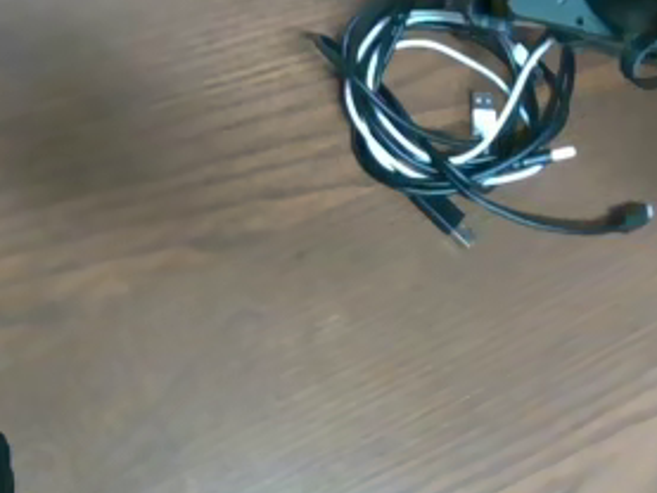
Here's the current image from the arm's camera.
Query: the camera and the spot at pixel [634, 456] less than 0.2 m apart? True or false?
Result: False
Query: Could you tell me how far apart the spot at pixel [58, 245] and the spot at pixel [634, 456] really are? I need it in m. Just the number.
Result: 0.310
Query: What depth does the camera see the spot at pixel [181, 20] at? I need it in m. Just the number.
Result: 0.426
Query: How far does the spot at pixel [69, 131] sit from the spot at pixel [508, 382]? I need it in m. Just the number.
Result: 0.259
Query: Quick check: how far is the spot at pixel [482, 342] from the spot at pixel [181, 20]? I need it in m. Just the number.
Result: 0.241
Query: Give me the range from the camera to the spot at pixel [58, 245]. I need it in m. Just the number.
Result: 0.377
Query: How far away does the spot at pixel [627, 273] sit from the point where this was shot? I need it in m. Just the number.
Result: 0.432
